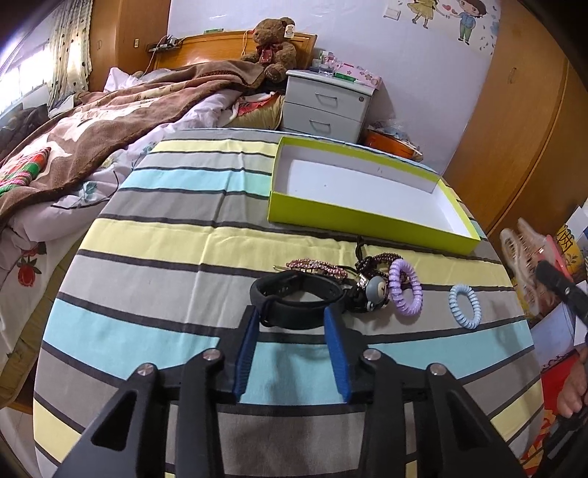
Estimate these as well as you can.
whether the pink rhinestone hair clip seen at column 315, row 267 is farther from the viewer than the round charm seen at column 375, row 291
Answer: Yep.
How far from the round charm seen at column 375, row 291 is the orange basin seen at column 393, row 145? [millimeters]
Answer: It comes to 1224 millimeters.
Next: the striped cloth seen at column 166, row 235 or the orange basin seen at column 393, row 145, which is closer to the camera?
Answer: the striped cloth
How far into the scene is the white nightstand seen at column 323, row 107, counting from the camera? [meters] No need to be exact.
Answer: I'd say 0.87 meters.
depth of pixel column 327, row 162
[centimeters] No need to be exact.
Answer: About 31 centimeters from the camera.
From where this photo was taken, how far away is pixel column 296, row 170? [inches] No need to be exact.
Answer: I'd say 11 inches.
